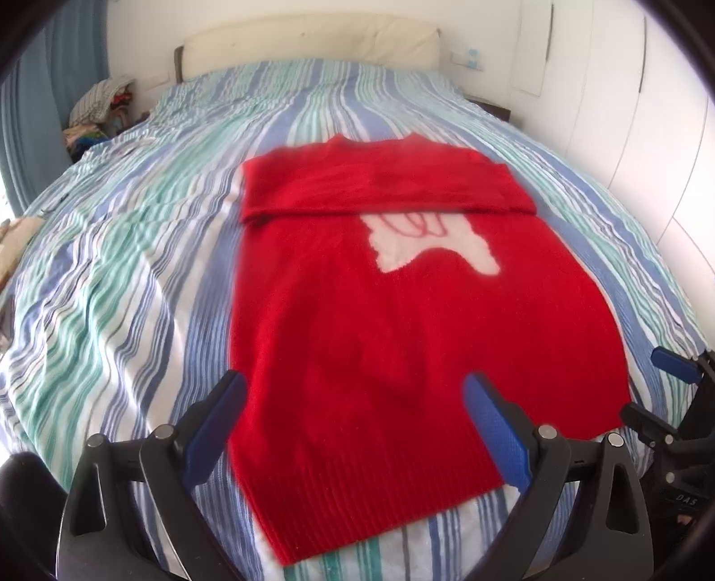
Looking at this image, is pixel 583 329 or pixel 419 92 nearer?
pixel 583 329

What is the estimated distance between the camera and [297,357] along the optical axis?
6.34 inches

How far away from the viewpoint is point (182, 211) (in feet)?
0.927

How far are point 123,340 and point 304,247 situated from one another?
174mm

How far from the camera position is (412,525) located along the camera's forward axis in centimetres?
10.0

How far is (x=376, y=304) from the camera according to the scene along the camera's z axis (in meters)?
0.192

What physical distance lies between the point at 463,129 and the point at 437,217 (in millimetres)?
464

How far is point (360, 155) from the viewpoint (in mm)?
384

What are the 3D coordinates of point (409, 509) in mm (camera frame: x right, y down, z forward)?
(26, 109, 104)

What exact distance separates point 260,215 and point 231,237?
39 mm

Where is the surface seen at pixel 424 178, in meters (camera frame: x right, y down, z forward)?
(0.085, -0.142, 0.323)

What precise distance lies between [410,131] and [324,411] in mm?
525

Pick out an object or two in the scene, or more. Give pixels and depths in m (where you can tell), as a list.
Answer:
- cream headboard (313,44)
- red knitted sweater (380,322): 0.182 m
- striped bed (133,250): 0.229 m

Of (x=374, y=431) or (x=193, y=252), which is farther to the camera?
(x=193, y=252)

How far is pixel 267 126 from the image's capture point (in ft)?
1.723

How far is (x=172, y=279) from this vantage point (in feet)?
0.669

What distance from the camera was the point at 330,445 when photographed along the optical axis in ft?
0.413

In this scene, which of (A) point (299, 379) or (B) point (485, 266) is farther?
(B) point (485, 266)
